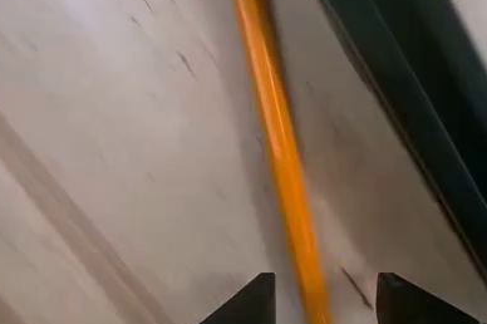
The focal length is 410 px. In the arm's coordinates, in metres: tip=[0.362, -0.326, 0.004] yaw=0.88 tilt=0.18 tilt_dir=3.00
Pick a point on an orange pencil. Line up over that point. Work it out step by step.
Orange pencil: at (285, 191)
Where the gripper would land: (334, 279)
Offset right in the image: about -0.013 m
Offset up in the image: about 0.025 m
Image right, in the arm's axes = (cos(yaw), sin(yaw)) = (cos(0.88), sin(0.88)) = (0.637, 0.771)
Image up, in the arm's axes = (-sin(yaw), cos(yaw)) = (-0.771, 0.637)
Move = offset right * image right + offset up * image up = -0.013 * (0.637, 0.771) + 0.025 * (-0.771, 0.637) = (-0.028, 0.006) m
Target = tip + move = (0.362, -0.326) + (-0.028, 0.006) = (0.334, -0.320) m
Length of the move = sqrt((-0.028)^2 + 0.006^2) = 0.029 m
Lined up already (within 0.02 m)? 0.029 >= 0.02, so no
